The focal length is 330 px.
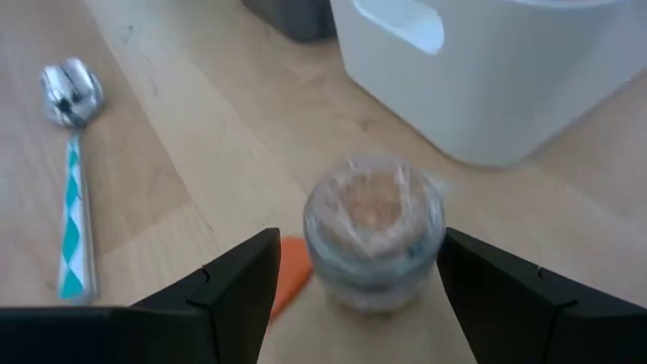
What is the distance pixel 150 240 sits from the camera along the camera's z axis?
15.1cm

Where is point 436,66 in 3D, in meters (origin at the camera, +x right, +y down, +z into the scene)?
(0.043, -0.046, 0.127)

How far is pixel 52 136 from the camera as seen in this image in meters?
0.206

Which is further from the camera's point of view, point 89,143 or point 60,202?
point 89,143

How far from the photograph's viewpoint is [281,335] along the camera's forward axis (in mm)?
120

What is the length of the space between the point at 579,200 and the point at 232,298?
0.146 metres

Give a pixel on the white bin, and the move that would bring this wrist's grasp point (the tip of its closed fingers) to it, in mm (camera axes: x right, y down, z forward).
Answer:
[505, 69], offset (48, -55, -5)

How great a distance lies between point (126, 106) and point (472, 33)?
0.211 metres

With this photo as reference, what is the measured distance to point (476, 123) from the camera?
0.423ft

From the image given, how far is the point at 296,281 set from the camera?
128 mm

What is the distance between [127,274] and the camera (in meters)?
0.142

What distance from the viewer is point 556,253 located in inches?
4.92

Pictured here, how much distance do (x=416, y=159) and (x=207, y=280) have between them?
119 mm

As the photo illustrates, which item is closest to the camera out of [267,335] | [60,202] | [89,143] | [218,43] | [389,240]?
[389,240]

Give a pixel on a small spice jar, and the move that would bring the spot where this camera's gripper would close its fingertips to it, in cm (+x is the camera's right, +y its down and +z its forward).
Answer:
[374,235], offset (0.2, -0.6, -2.9)

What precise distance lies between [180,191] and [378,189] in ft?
0.392

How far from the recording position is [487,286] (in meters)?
0.077

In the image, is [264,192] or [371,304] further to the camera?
[264,192]

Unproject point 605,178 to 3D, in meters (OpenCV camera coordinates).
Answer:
(0.123, -0.002, 0.141)
